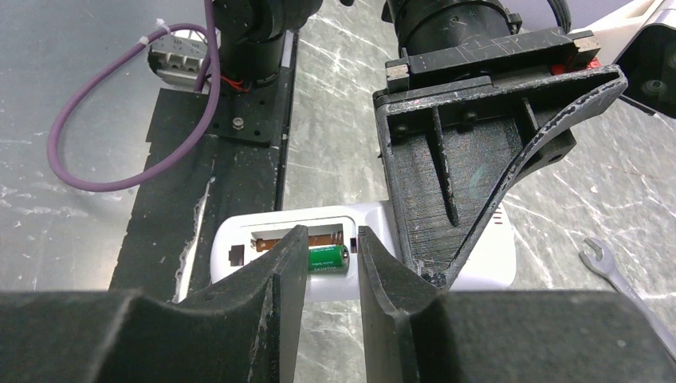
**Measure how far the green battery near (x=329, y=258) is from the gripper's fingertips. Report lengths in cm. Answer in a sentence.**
The gap is 1.2 cm.

